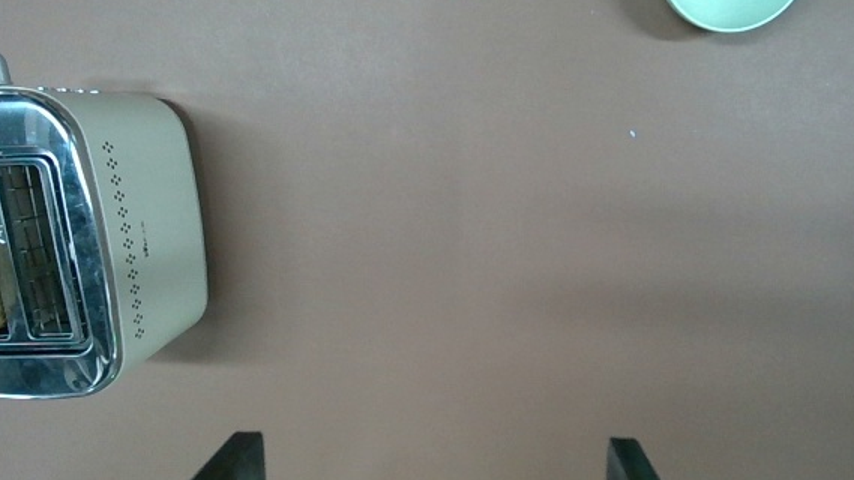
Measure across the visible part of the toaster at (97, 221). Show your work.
Real size ≈ 25.3 cm
Endpoints: (97, 90), (97, 390)
Apparent size = 390 - 90 = 300 px
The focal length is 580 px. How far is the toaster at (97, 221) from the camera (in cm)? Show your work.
Depth = focal length · real size / apparent size = 580 · 25.3 / 300 = 48.9 cm
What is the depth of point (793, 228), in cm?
60.3
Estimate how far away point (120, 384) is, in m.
0.660
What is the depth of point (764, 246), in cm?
60.8
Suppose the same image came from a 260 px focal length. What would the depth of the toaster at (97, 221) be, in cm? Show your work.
Depth = focal length · real size / apparent size = 260 · 25.3 / 300 = 21.9 cm
